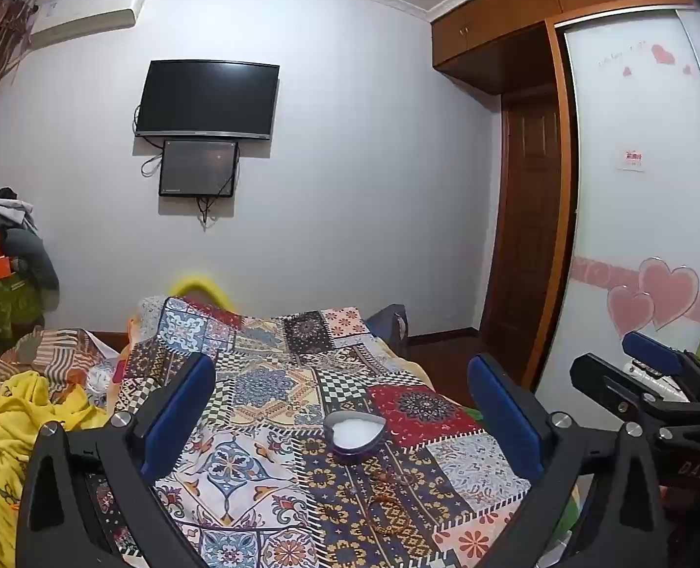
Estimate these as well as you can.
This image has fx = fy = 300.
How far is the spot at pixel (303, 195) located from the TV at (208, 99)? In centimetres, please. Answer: 75.2
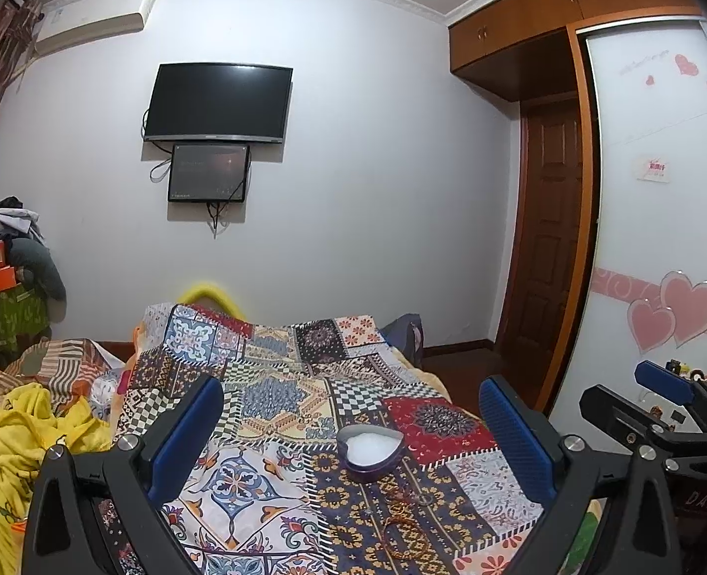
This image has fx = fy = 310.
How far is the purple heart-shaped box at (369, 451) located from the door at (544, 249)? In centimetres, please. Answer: 196.8
